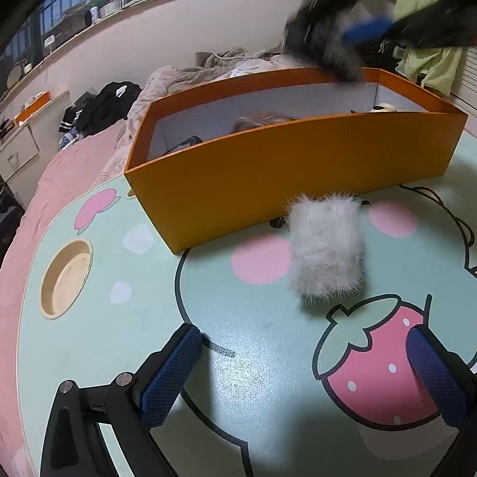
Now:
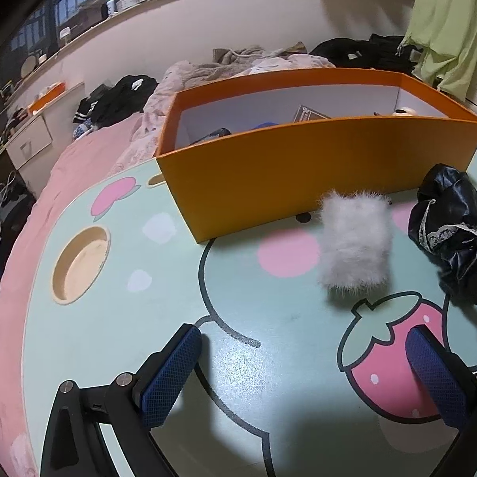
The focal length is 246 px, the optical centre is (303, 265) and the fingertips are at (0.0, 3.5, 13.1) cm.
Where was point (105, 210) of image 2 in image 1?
[88, 223]
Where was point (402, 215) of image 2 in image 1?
[379, 215]
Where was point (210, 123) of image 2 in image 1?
[187, 129]
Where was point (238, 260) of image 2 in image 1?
[212, 269]
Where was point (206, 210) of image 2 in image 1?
[179, 220]
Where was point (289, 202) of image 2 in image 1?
[263, 208]
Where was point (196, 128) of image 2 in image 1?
[173, 136]
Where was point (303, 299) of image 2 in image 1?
[277, 306]
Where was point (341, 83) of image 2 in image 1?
[320, 83]
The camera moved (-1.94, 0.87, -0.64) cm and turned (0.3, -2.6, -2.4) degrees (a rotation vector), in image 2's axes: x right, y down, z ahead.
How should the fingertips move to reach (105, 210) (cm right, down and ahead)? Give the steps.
In image 1: (88, 223)
Lens distortion: too large to triangulate
Depth by eye: about 18.0 cm
Right of the camera: about -19.7 cm
Down from the camera: about -5.5 cm
Offset = (right, down, depth) - fingertips = (-19.7, -5.5, 18.0) - (0.0, 3.5, 13.1) = (-19.7, -9.0, 4.9) cm
If I closed now, would that point be between the fingertips? no
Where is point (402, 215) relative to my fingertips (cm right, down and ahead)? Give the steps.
In image 1: (379, 215)
Lens distortion: too large to triangulate
Depth by eye: about 17.0 cm
Right of the camera: about 7.3 cm
Down from the camera: about -3.7 cm
Offset = (right, down, depth) - fingertips = (7.3, -3.7, 17.0) - (0.0, 3.5, 13.1) = (7.3, -7.2, 3.9) cm
If I closed now, would that point be between the fingertips? no
